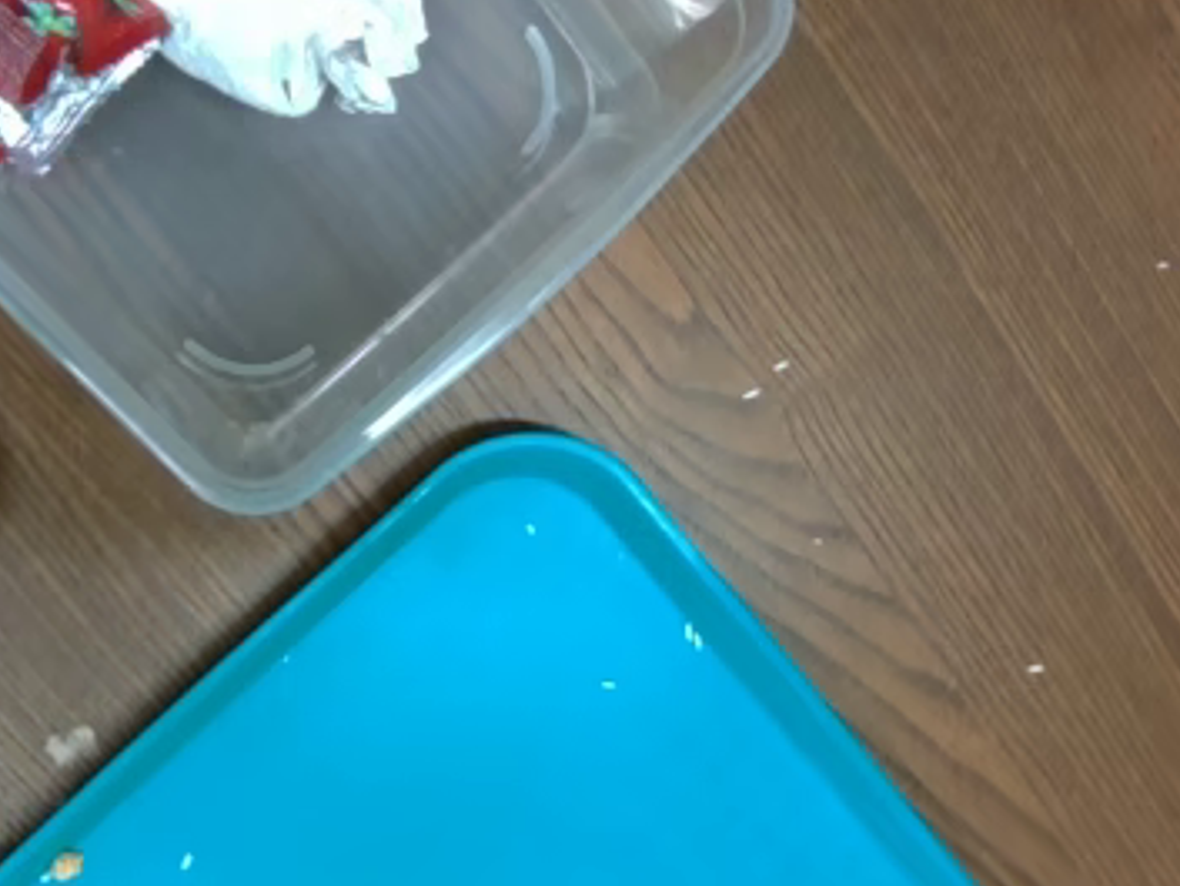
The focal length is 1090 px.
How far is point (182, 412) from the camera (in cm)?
32.5
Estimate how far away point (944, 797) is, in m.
0.42
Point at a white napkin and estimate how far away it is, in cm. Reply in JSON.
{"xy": [299, 21], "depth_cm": 27.8}
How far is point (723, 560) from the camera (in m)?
0.38
